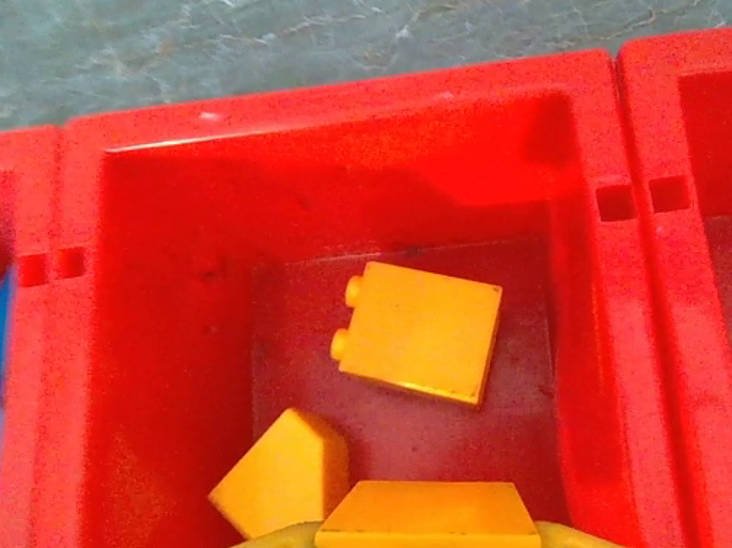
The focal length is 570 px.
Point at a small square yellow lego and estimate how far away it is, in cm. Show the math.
Position in the image: (420, 331)
Opposite edges: (352, 317), (492, 347)
Apparent span = sqrt((492 - 352)**2 + (347 - 317)**2) = 143 px
True span ~ 3.9 cm
Depth = focal length * true span / apparent span = 570 * 3.9 / 143 = 15.5 cm
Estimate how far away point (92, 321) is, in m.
0.115
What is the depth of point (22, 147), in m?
0.126
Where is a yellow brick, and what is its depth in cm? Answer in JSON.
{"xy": [290, 477], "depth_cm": 14.7}
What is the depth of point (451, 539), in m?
0.079
